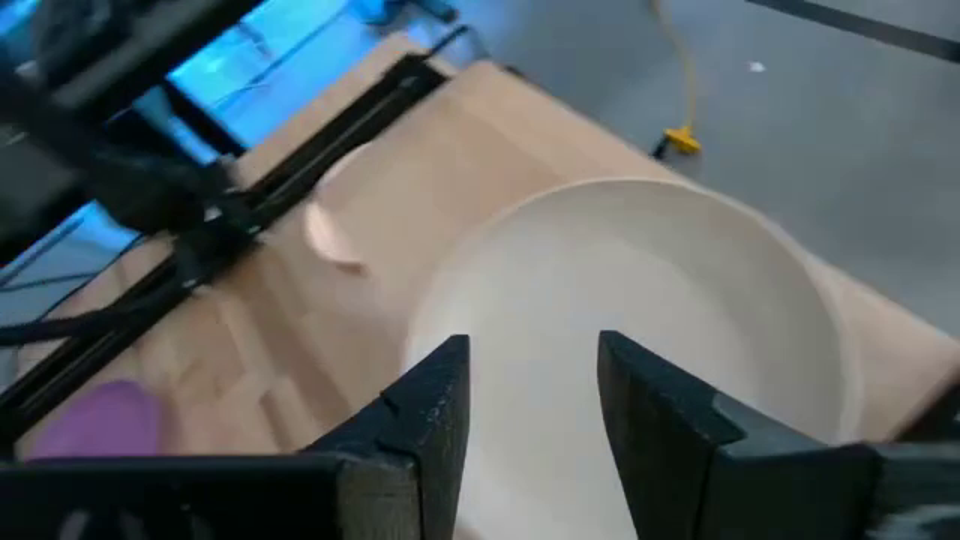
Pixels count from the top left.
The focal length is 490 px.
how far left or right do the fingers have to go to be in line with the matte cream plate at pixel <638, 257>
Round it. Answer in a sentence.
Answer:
The TCP must translate sideways to align with the matte cream plate at pixel <638, 257>, by 3 in to the right.
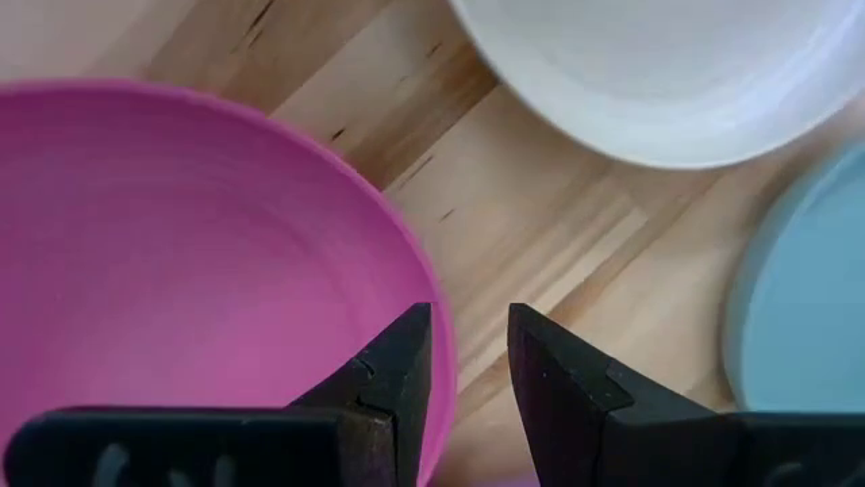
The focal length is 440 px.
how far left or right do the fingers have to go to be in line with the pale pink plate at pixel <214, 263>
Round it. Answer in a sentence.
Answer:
The TCP must translate sideways to align with the pale pink plate at pixel <214, 263>, by 3 in to the left.
